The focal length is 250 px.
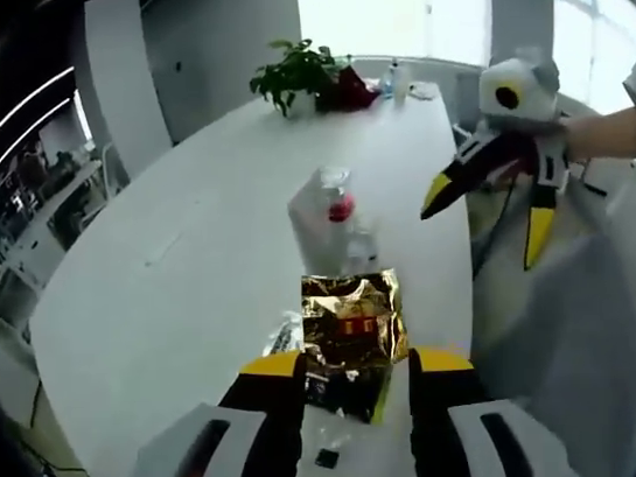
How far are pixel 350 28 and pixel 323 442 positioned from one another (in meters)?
2.63

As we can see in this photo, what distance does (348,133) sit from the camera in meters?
0.75

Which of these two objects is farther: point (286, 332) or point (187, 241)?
point (187, 241)

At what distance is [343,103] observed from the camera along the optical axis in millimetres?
973

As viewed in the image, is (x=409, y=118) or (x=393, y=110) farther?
(x=393, y=110)

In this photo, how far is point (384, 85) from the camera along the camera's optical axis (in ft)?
3.49

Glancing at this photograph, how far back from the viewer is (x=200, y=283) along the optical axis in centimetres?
39.0

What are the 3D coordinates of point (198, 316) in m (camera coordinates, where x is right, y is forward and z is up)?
(-0.190, 0.344, -0.122)

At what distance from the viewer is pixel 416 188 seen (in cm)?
49.5

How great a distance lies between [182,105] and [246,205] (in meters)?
3.25

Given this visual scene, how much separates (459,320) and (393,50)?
7.746ft

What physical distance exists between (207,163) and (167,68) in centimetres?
305.7

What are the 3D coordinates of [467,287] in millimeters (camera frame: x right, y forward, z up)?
(218, 310, -73)

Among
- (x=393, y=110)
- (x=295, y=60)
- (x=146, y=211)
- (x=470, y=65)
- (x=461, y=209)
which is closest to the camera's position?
(x=461, y=209)

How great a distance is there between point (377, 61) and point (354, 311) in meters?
2.38

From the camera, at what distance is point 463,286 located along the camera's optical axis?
1.025 ft

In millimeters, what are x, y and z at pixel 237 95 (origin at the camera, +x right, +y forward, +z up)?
(-989, 2456, 1675)

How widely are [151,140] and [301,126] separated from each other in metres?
2.46

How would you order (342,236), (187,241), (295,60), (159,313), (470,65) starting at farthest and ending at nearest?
(470,65)
(295,60)
(187,241)
(159,313)
(342,236)

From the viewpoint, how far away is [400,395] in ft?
0.75

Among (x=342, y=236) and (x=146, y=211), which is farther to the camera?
(x=146, y=211)

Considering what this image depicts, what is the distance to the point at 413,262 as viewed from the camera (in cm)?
36.0

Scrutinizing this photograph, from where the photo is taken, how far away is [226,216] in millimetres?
515
